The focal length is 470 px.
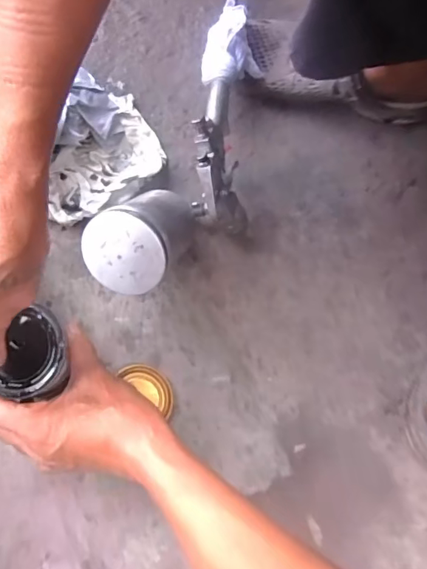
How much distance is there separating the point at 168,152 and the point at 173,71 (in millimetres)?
109

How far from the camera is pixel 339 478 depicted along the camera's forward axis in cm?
53.0

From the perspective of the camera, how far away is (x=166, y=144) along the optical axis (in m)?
0.55

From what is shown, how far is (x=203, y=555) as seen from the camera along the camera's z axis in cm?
29.8

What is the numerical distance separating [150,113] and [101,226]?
0.723ft

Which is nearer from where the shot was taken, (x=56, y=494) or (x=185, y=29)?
(x=56, y=494)

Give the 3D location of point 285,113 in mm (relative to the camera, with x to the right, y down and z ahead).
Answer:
(87, -223, 599)

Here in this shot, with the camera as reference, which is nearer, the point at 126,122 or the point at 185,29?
the point at 126,122

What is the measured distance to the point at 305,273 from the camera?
21.99 inches

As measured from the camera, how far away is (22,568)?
0.47m

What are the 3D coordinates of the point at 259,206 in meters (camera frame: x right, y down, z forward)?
(0.048, -0.096, 0.556)

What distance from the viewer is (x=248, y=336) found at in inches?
21.06

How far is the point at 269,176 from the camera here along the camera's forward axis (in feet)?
1.86

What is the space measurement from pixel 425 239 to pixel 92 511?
0.46m

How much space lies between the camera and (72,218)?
48.5 centimetres

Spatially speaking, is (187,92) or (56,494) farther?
(187,92)

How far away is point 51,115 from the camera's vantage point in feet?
0.82

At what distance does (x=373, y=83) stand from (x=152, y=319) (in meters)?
0.36

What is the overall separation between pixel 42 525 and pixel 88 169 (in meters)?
0.36

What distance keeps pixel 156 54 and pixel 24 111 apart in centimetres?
38.0

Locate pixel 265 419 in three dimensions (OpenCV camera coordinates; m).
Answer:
(0.045, 0.128, 0.524)

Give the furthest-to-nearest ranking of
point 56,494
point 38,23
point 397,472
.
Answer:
1. point 397,472
2. point 56,494
3. point 38,23

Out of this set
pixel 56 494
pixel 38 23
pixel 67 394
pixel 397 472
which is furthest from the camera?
pixel 397 472
